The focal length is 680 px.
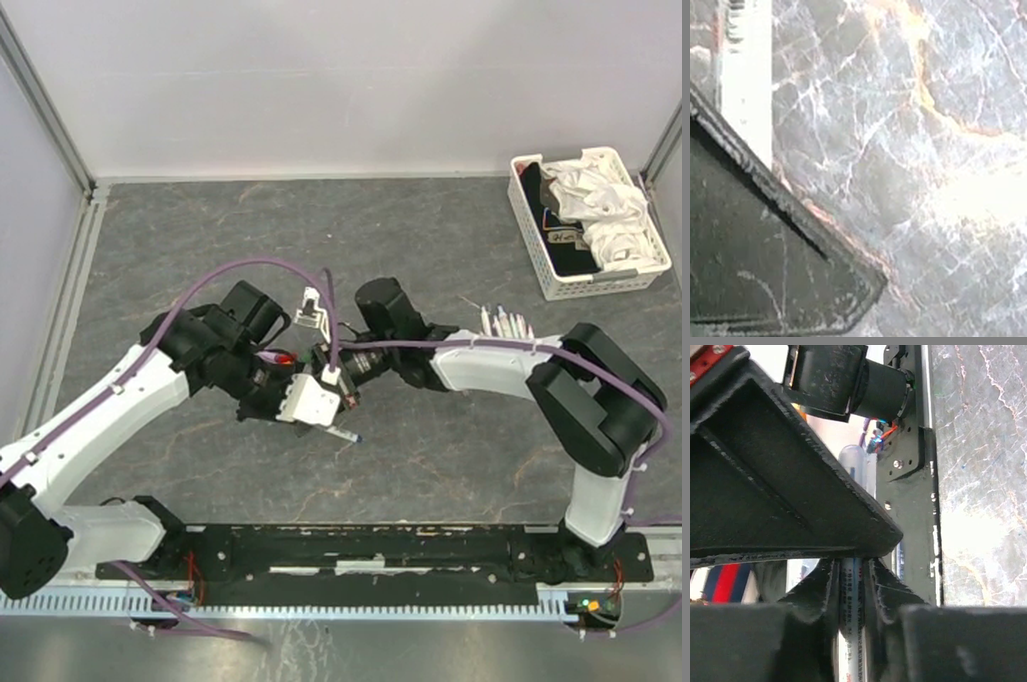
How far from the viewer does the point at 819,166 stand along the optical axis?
276mm

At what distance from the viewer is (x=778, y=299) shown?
12.3cm

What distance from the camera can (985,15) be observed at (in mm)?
272

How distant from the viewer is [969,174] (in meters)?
0.278

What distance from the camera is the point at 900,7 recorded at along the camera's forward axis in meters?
0.270

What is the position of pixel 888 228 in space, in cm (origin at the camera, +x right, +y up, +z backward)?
(1.1, -2.5, -28.0)

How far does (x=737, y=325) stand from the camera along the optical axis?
0.118 metres

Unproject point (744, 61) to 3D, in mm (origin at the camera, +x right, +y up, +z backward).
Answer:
(-23, 21, -137)

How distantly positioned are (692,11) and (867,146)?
8.7 cm

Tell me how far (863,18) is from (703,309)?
176 millimetres

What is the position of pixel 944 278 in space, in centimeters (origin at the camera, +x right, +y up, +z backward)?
(3.4, -4.5, -28.3)

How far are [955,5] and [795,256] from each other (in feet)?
0.562

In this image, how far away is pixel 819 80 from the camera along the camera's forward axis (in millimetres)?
272

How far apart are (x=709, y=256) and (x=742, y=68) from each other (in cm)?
4.1

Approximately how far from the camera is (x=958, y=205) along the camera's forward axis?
0.280m

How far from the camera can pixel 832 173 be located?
27.7 centimetres
